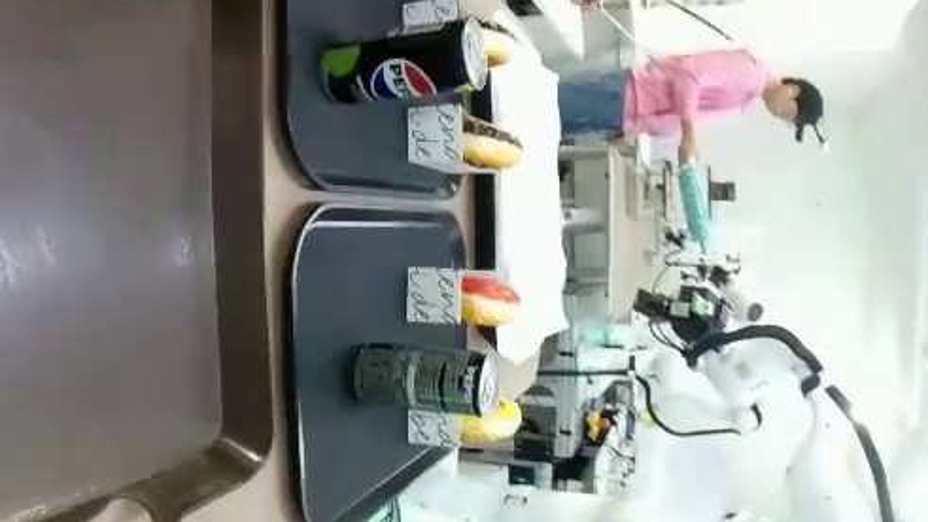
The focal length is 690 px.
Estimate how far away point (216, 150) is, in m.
0.385
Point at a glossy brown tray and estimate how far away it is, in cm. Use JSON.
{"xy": [29, 347], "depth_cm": 28.0}
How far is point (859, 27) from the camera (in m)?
3.273
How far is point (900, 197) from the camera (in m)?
3.410
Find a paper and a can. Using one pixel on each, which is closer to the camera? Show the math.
Paper: at (433, 288), depth ≈ 63.5 cm
Can: at (420, 63), depth ≈ 46.4 cm
Depths: 46.4 < 63.5
Answer: can
